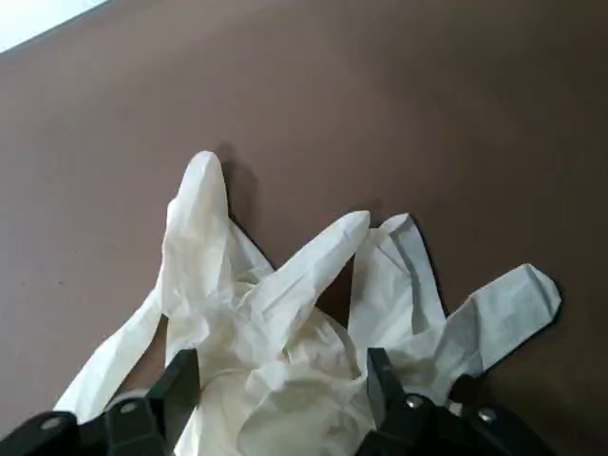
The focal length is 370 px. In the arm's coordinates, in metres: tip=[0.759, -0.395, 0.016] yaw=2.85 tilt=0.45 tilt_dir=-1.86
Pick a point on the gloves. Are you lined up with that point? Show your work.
Gloves: pixel (285, 332)
Going straight down, the gripper lands at: (285, 358)
Error right in the picture ≈ 0.001 m
Error up in the picture ≈ 0.010 m
Picture right, in the arm's axes = (cos(yaw), sin(yaw)) = (cos(2.85), sin(2.85)) = (-0.958, 0.287)
Picture up, in the arm's axes = (-sin(yaw), cos(yaw)) = (-0.287, -0.958)
Move = error right * picture right + error up * picture up = 0.001 * (-0.958, 0.287) + 0.010 * (-0.287, -0.958) = (-0.004, -0.009) m
Target = tip + move = (0.759, -0.395) + (-0.004, -0.009) = (0.755, -0.404) m
Distance to move = sqrt((-0.004)^2 + (-0.009)^2) = 0.010 m
Lined up (within 0.02 m)? 0.010 < 0.02, so yes
